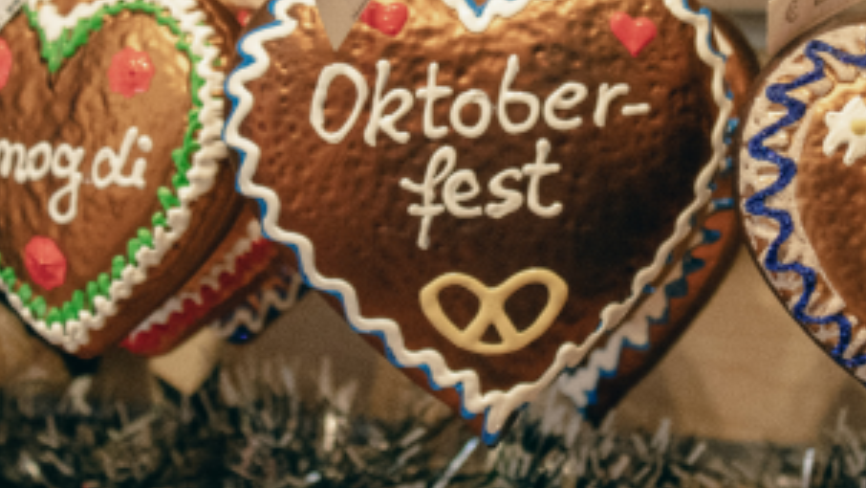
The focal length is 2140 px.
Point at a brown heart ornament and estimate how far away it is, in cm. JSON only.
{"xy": [486, 156], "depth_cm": 39.7}
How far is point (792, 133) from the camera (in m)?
0.39
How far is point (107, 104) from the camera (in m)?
0.43
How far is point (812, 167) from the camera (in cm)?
39.0
